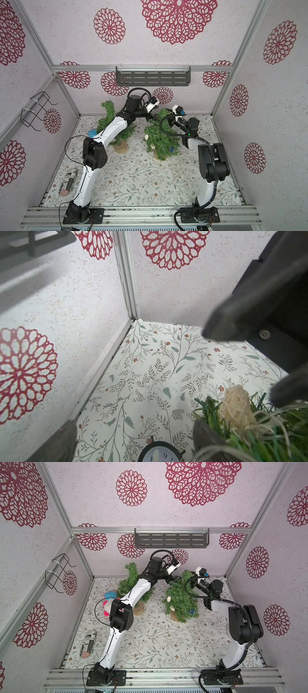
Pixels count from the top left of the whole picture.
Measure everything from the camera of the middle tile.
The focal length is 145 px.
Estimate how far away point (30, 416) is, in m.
0.30
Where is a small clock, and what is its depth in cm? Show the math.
Pixel: (159, 460)
Opposite edges: (139, 456), (182, 456)
Size in the image = 182 - 139 = 43 px
True size ≈ 7.7 cm
Depth = focal length × true size / size in the image = 145 × 7.7 / 43 = 26.0 cm
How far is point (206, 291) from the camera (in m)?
0.52
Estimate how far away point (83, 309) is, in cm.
38.5
